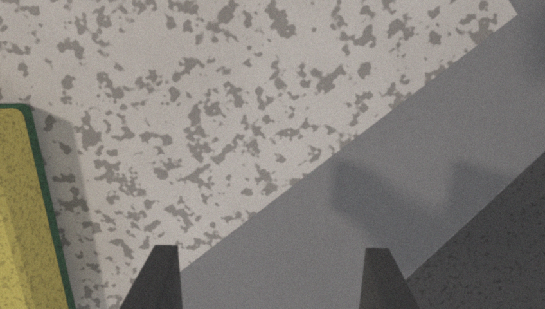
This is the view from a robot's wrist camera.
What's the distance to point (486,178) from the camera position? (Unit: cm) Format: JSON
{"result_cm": 21.0}
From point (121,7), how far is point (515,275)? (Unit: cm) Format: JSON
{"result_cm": 117.8}
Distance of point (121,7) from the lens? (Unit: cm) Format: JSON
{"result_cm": 18.0}
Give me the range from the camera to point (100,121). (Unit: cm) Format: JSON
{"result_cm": 19.8}
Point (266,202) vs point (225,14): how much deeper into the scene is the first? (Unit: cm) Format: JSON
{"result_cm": 3.3}
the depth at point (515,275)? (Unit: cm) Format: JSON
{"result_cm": 112.1}
